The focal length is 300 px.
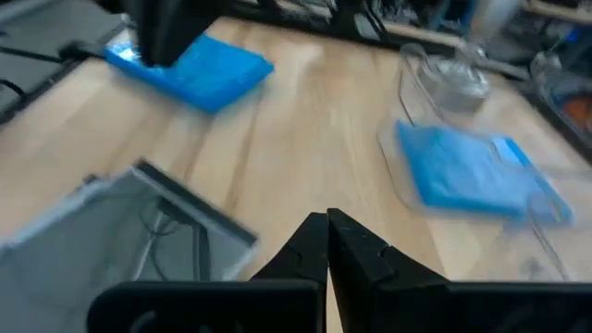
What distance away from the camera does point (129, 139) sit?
308 mm

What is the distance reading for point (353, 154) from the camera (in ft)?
1.186

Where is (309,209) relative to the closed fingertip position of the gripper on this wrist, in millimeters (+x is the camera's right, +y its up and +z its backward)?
(1, -20, -179)

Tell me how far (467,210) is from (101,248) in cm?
33.8

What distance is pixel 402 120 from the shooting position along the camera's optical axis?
0.439 meters

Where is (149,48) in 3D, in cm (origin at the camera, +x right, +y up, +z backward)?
(-11.0, 9.0, -22.2)

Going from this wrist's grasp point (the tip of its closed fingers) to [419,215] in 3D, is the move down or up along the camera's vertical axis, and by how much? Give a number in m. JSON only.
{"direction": "down", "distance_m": 0.030}

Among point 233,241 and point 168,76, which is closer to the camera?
point 233,241

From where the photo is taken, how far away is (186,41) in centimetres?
22.5

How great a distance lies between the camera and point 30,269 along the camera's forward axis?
0.588 ft

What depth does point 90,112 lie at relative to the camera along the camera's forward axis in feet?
1.071

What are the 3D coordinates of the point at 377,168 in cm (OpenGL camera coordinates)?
(9.4, 0.0, -35.0)

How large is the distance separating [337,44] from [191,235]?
0.512 meters

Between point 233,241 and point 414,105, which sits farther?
point 414,105

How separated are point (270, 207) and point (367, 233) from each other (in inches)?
8.01

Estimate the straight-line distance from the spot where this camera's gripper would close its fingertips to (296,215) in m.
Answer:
0.173

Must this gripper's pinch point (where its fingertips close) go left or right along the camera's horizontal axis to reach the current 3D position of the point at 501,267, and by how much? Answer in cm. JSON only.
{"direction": "right", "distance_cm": 18.3}

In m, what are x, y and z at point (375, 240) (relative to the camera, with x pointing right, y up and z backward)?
(0.021, -0.019, -0.079)

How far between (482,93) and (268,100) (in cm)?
35.4

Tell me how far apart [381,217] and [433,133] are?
0.175 meters

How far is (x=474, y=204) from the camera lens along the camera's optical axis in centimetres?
32.1

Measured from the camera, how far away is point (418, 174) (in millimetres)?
343

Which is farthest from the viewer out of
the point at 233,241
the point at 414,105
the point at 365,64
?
the point at 365,64

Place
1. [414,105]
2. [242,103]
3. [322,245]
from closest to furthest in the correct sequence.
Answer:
[322,245] < [242,103] < [414,105]

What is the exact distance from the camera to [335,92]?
0.458 metres

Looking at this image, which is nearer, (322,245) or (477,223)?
(322,245)

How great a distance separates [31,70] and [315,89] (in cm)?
36.1
